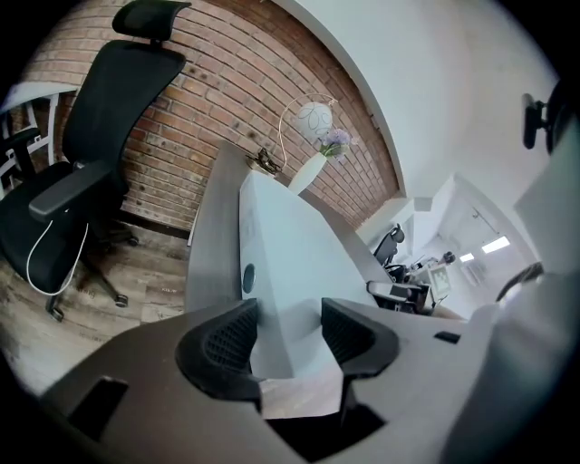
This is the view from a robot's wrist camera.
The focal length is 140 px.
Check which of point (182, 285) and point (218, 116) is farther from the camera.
point (182, 285)
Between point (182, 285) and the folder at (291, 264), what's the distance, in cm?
92.2
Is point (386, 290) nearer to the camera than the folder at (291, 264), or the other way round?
folder at (291, 264)
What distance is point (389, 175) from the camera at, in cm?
113.5
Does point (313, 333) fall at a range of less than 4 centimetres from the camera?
no
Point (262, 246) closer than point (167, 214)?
yes
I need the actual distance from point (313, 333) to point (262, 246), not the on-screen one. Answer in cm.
8.2
